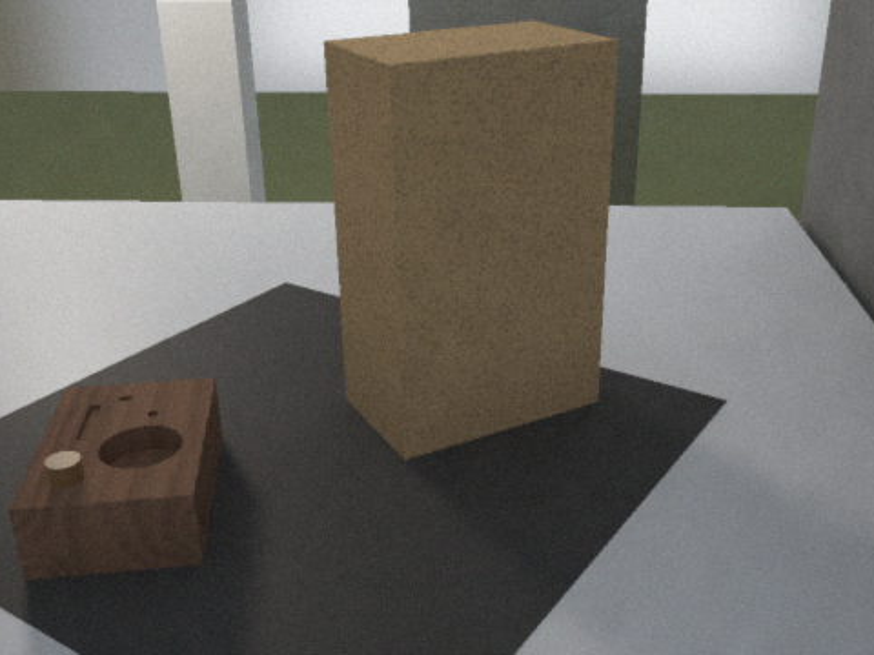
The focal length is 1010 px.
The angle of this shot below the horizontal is 25 deg.
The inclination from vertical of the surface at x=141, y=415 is 88 deg.
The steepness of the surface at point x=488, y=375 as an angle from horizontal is 90 deg.
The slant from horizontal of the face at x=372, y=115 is 90 deg.
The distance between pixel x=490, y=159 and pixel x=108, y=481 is 10 in.
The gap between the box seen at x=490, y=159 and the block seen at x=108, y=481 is 3 in.
